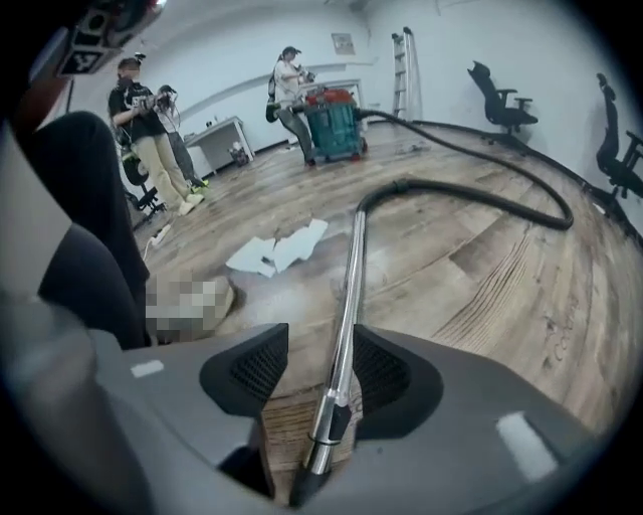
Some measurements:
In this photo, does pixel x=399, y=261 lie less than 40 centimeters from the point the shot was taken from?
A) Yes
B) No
A
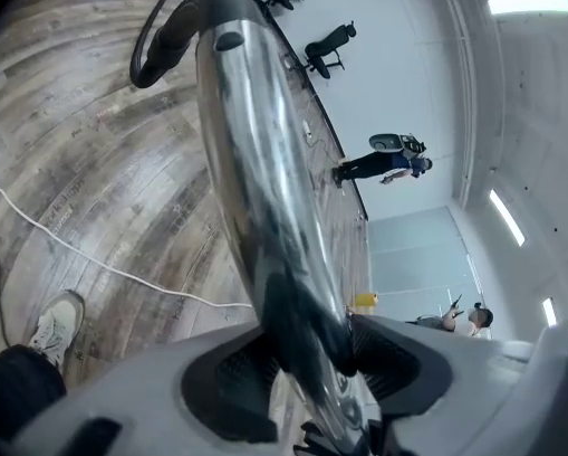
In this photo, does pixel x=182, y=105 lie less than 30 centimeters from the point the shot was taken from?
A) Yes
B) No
B
